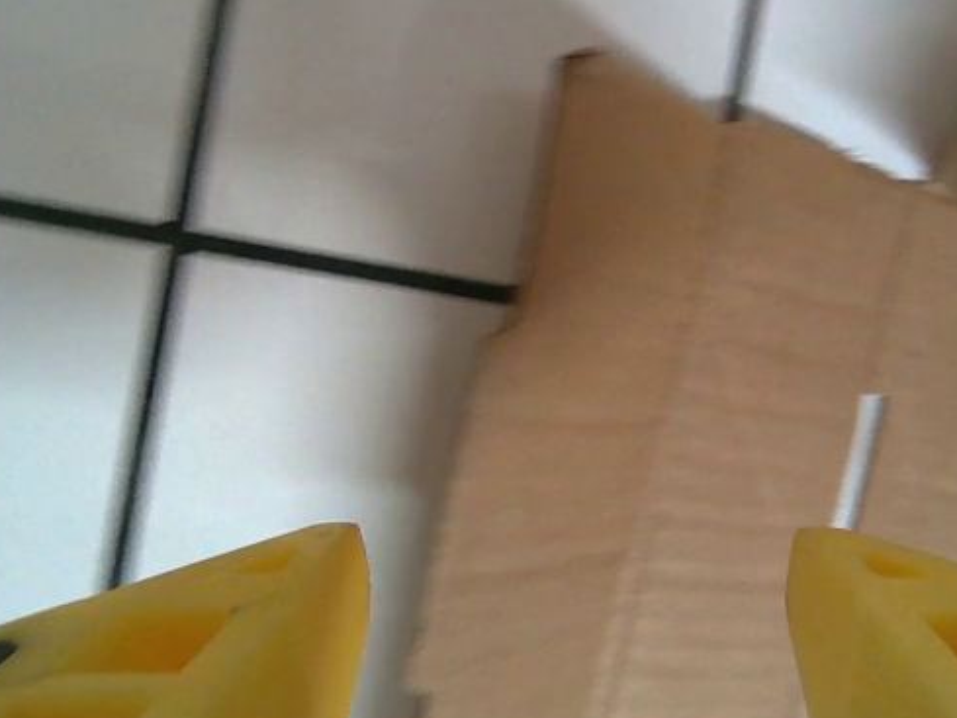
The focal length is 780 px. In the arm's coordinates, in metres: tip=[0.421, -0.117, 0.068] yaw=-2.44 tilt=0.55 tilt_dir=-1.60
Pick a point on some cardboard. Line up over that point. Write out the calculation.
Cardboard: at (766, 396)
Going straight down, the gripper lands at: (458, 443)
Error right in the picture ≈ 0.070 m
Error up in the picture ≈ 0.004 m
Picture right, in the arm's axes = (cos(yaw), sin(yaw)) = (cos(-2.44), sin(-2.44)) = (-0.764, -0.645)
Picture up, in the arm's axes = (-sin(yaw), cos(yaw)) = (0.645, -0.764)
Move = error right × picture right + error up × picture up = 0.070 × (-0.764, -0.645) + 0.004 × (0.645, -0.764) = (-0.051, -0.048) m
New position = tip + move = (0.421, -0.117) + (-0.051, -0.048) = (0.370, -0.165) m
Length of the move = √((-0.051)² + (-0.048)²) = 0.070 m
Lined up to begin with (within 0.02 m)? 0.070 ≥ 0.02, so no
